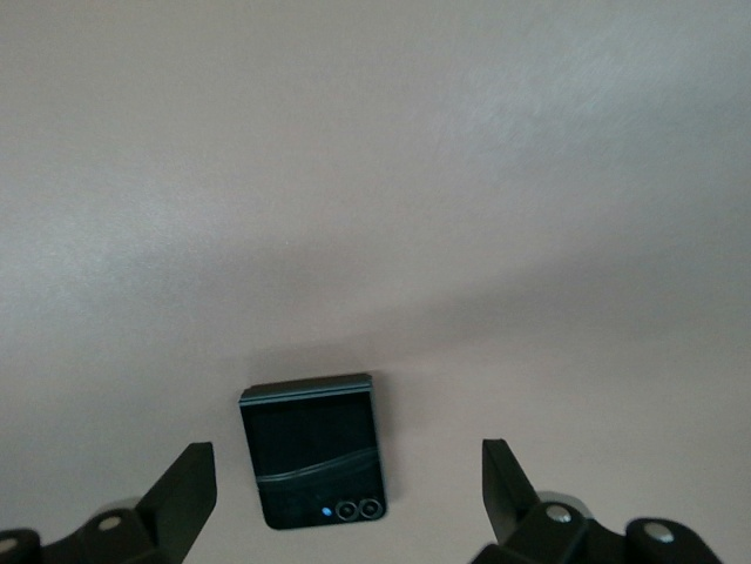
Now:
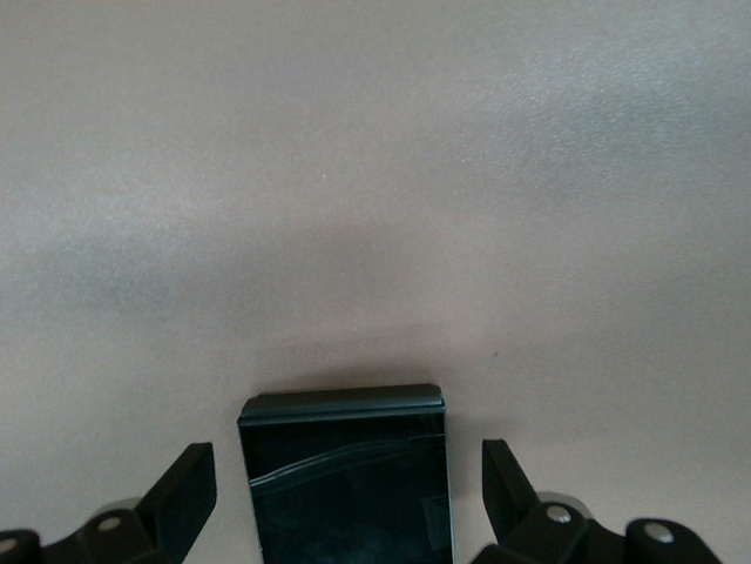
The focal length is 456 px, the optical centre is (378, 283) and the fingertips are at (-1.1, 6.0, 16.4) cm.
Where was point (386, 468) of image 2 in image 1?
[336, 430]
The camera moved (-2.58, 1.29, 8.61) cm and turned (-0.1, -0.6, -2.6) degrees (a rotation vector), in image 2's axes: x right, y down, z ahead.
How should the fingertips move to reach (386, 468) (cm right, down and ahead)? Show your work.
Match in image 1: (336, 430)
Lens distortion: small
Without the rotation = (336, 430) rotated by (0.1, 0.6, 2.6) degrees = (334, 427)
Parallax in x = 334 - 386 = -52 px
Pixels from centre = 334 - 378 = -44 px
Depth = (focal length · move right - pixels from centre · move ahead) / parallax = (456 · (-2.58) - (-44) · 8.61) / (-52) = (-1176.48 - (-378.84)) / (-52) = -797.64 / (-52) = 15.3 cm
Right of the camera = (x - centre x) · depth / focal length = (386 - 378) · 15.3 / 456 = 0.3 cm
Down from the camera = (y - centre y) · depth / focal length = (468 - 283) · 15.3 / 456 = 6.2 cm
From the fingertips = (right, down, depth) - fingertips = (0.3, 6.2, 15.3) - (-1.1, 6.0, 16.4) = (1.4, 0.2, -1.1) cm
If I closed now, would that point be between the fingertips? yes
